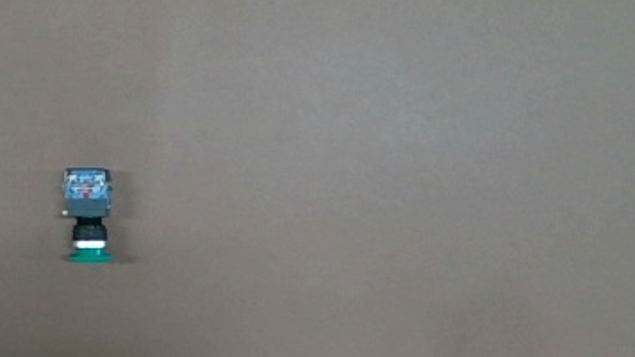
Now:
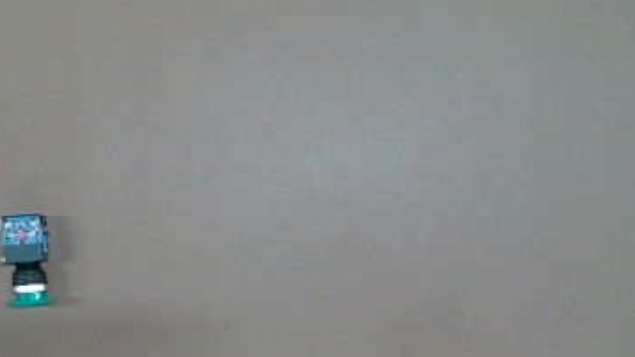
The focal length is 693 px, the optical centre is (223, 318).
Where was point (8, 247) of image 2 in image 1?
[71, 200]
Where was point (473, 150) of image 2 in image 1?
[554, 134]
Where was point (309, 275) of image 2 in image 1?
[372, 251]
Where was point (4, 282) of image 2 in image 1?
[64, 236]
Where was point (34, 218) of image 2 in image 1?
[100, 173]
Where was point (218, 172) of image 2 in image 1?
[289, 138]
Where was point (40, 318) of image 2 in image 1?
[96, 274]
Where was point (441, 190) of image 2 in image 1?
[516, 173]
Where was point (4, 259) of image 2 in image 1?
[66, 212]
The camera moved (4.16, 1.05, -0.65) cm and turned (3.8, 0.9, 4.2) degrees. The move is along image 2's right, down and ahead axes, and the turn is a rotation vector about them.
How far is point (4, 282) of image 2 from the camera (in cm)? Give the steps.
Same point in image 1: (64, 236)
Lens distortion: small
Without the rotation = (64, 236) rotated by (-3.8, -0.9, -4.2) degrees = (49, 294)
Parallax in x = 49 - 4 = 45 px
Pixels from centre = 49 - 223 = -174 px
Depth = (focal length · move right - pixels from centre · move ahead) / parallax = (693 · 4.16 - (-174) · (-0.65)) / 45 = (2882.88 - 113.1) / 45 = 2769.78 / 45 = 61.6 cm
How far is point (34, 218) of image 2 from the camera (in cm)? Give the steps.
Same point in image 1: (100, 173)
Lens distortion: small
Without the rotation = (100, 173) rotated by (-3.8, -0.9, -4.2) degrees = (82, 230)
Parallax in x = 82 - 34 = 48 px
Pixels from centre = 82 - 223 = -141 px
Depth = (focal length · move right - pixels from centre · move ahead) / parallax = (693 · 4.16 - (-141) · (-0.65)) / 48 = (2882.88 - 91.65) / 48 = 2791.23 / 48 = 58.2 cm
